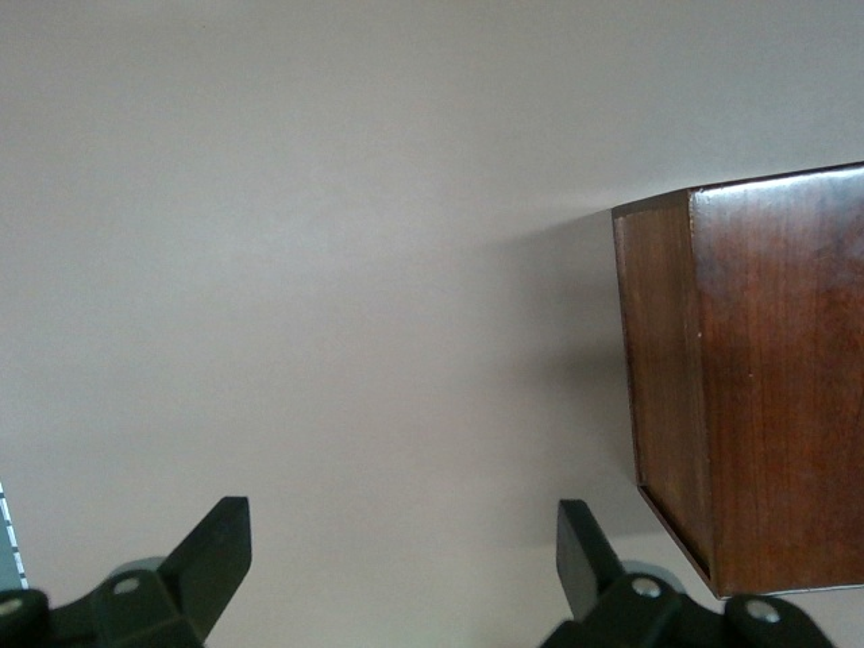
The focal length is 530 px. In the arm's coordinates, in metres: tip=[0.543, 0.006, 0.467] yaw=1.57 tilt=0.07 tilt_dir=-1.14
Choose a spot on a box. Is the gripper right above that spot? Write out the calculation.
Box: pixel (744, 393)
Going straight down, the gripper lands at: (452, 335)
Offset right in the image ≈ 0.239 m
Offset up in the image ≈ -0.022 m
Image right, in the arm's axes = (cos(yaw), sin(yaw)) = (cos(1.57), sin(1.57)) = (0.001, 1.000)
Image up, in the arm's axes = (-sin(yaw), cos(yaw)) = (-1.000, 0.001)
Move = offset right × image right + offset up × image up = 0.239 × (0.001, 1.000) + (-0.022) × (-1.000, 0.001) = (0.022, 0.239) m
Goal = tip + move = (0.543, 0.006) + (0.022, 0.239) = (0.565, 0.245) m
Distance to move = √(0.022² + 0.239²) = 0.240 m
Lined up (within 0.02 m)? 0.240 ≥ 0.02, so no
